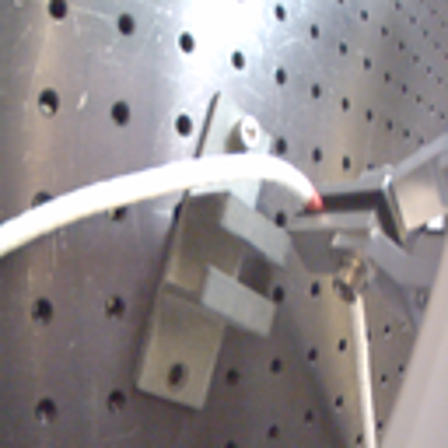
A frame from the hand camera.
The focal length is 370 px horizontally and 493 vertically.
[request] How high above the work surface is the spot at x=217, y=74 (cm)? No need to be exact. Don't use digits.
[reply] zero centimetres
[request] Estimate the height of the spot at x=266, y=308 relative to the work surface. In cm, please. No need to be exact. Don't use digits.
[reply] three centimetres
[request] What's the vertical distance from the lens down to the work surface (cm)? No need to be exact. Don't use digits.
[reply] eleven centimetres
